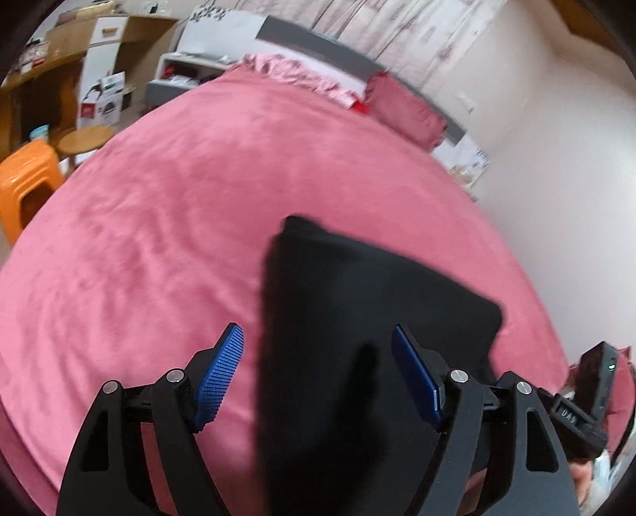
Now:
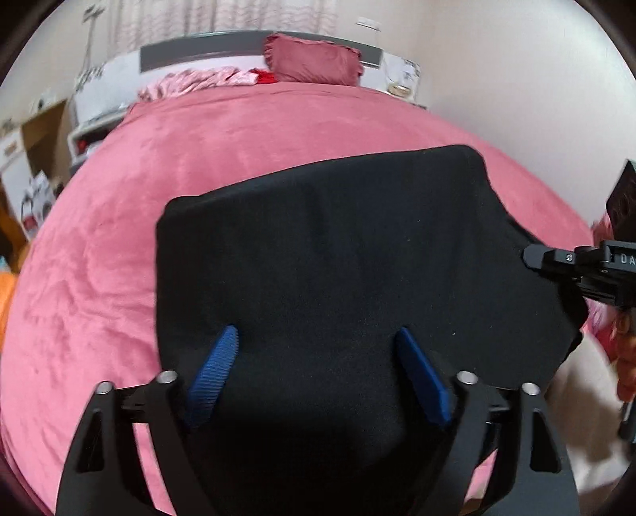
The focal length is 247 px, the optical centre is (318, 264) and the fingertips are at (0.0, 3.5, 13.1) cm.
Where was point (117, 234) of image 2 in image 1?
[230, 200]
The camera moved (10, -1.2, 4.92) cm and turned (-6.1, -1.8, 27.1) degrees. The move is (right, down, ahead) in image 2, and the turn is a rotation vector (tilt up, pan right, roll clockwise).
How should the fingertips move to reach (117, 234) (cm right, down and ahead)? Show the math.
Same point in image 1: (230, 200)
Lens distortion: too large to triangulate
Estimated depth ≈ 19.9 cm
Right of the camera ≈ -21.7 cm
Down from the camera ≈ -3.2 cm
From the fingertips = (right, down, depth) - fingertips = (-21.7, -3.2, 19.9) - (0.0, 3.5, 13.1) = (-21.7, -6.7, 6.8) cm
Would the fingertips close on that exact spot? no
